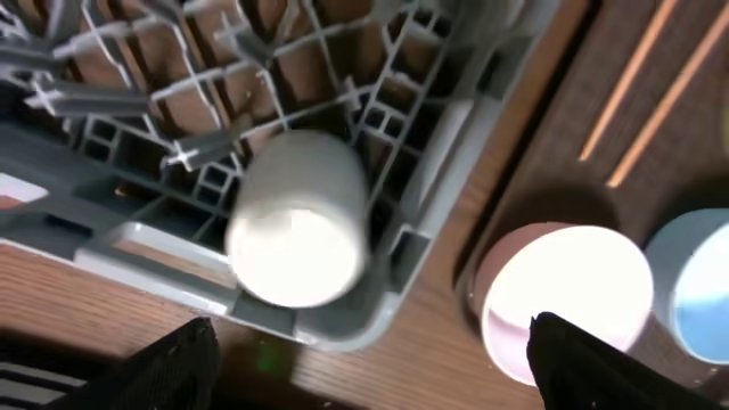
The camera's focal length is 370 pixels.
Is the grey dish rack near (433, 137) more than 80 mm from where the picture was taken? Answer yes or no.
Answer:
yes
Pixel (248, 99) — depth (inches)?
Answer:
approximately 9.2 in
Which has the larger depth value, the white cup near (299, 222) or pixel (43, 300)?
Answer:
pixel (43, 300)
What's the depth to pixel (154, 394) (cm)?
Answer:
approximately 6.9 cm
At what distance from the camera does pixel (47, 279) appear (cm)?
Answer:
approximately 25.0 cm
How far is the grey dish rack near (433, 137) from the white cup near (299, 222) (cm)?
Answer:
approximately 8.4 cm
